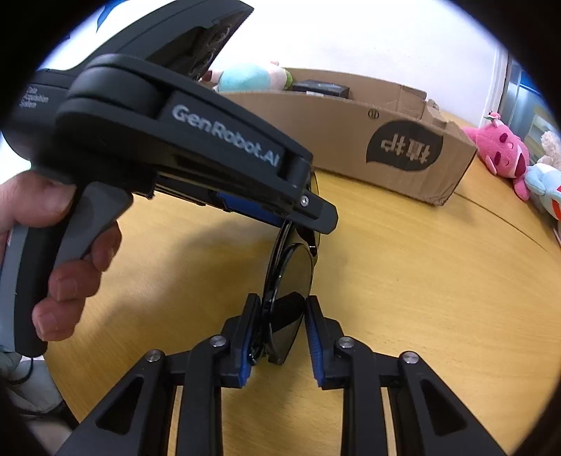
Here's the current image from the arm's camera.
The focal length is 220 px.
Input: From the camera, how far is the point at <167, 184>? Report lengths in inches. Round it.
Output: 5
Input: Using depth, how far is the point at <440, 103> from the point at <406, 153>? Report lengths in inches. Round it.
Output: 35
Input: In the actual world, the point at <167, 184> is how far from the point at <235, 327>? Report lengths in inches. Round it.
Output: 4
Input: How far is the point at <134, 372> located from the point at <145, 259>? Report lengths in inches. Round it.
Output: 5
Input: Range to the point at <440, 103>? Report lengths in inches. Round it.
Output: 23
